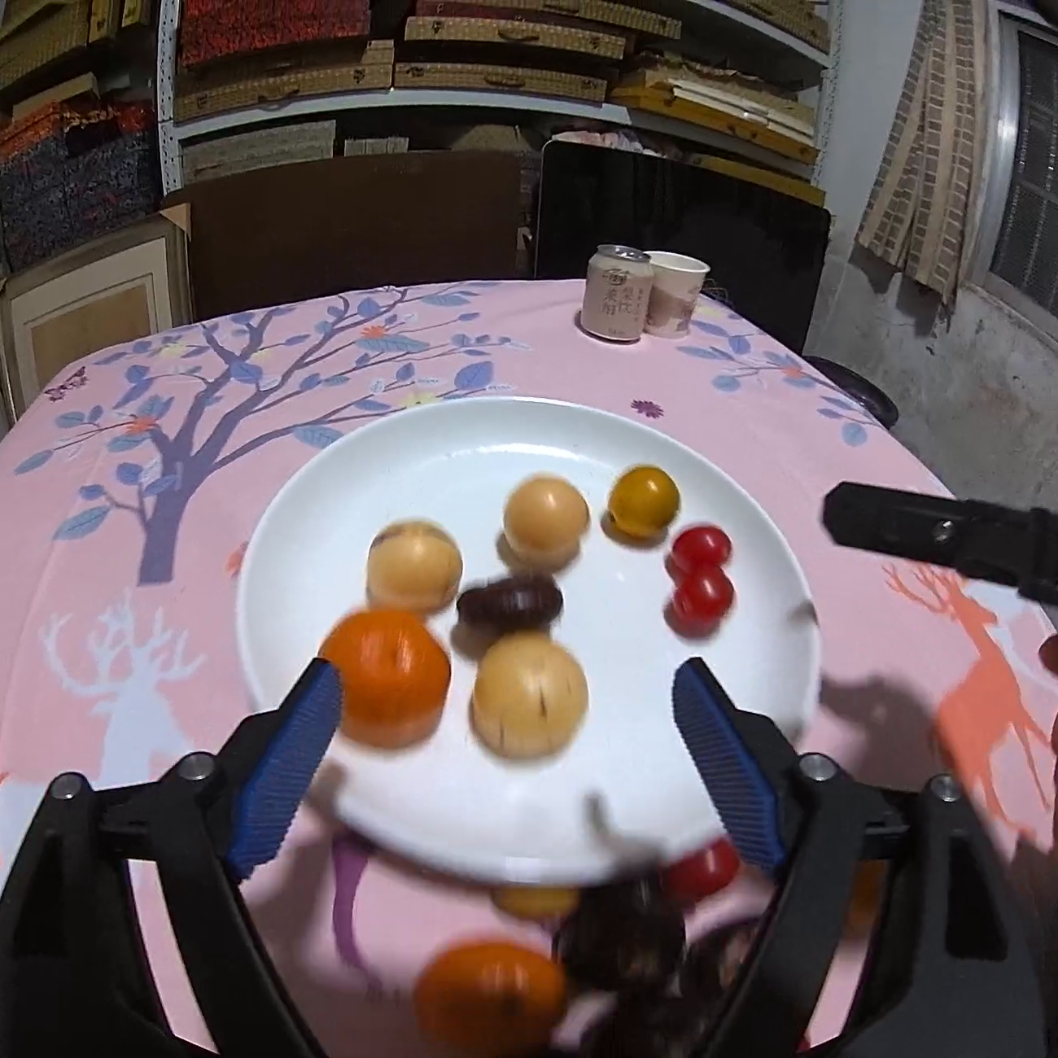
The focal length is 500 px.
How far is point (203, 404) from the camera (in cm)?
33.7
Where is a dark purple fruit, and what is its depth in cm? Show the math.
Location: (510, 605)
Edges: (457, 613), (562, 596)
Apparent size = sqrt((562 - 457)^2 + (613 - 596)^2) = 106 px
Physical size ≈ 4.2 cm
Depth = focal length * physical size / apparent size = 500 * 4.2 / 106 = 19.8 cm
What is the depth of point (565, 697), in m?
0.163
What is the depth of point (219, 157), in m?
0.804
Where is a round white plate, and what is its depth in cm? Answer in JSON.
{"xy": [758, 522], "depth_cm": 24.3}
